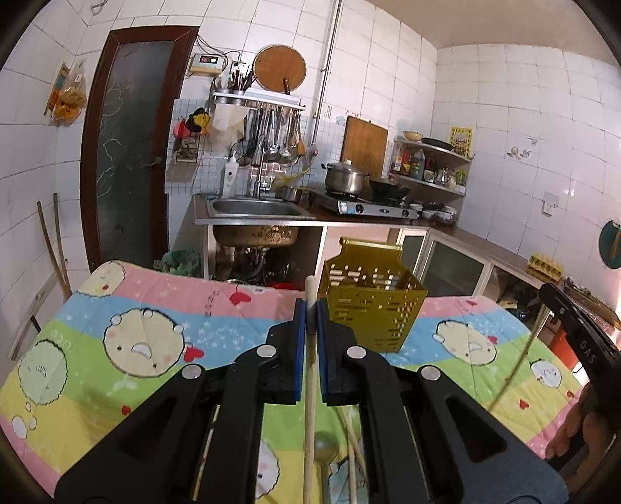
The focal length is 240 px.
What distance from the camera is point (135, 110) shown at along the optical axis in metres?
0.979

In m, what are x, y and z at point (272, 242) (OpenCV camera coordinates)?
(-0.189, -0.024, 1.173)

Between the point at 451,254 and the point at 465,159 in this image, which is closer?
the point at 451,254

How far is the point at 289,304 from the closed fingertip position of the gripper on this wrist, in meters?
0.324

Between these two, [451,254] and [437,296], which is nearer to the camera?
[451,254]

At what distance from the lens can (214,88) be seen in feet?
3.645

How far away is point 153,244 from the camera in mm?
1349

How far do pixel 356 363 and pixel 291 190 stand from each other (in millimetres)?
1534

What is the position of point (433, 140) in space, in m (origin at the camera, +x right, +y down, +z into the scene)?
(1.074, -0.929, 1.749)

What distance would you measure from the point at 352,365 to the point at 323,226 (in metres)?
1.119

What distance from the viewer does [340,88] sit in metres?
1.508

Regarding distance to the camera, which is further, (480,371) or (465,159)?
(465,159)

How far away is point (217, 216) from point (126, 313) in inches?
27.60

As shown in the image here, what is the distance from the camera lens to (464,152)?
5.841ft

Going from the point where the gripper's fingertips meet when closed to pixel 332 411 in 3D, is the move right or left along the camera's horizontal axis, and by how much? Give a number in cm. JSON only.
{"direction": "right", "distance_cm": 2.7}

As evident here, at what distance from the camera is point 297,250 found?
1400 millimetres

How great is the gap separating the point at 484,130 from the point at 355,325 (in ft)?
7.398

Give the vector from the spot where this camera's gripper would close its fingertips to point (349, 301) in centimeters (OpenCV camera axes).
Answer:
(5.3, 3.9, 18.6)

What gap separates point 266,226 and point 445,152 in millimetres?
1650

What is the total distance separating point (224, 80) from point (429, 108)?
200.2 centimetres

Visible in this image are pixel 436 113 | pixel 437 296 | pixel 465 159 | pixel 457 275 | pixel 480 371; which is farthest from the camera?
pixel 436 113

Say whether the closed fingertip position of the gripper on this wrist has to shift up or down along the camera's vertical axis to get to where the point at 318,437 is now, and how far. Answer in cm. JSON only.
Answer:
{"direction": "down", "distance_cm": 17.8}

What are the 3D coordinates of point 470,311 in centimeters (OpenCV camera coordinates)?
(40.6, 16.4, 49.3)

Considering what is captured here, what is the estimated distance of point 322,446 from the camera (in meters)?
0.192

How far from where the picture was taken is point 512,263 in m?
1.136

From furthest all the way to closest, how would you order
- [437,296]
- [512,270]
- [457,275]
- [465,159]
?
[465,159]
[437,296]
[457,275]
[512,270]

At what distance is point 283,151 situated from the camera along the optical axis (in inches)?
56.58
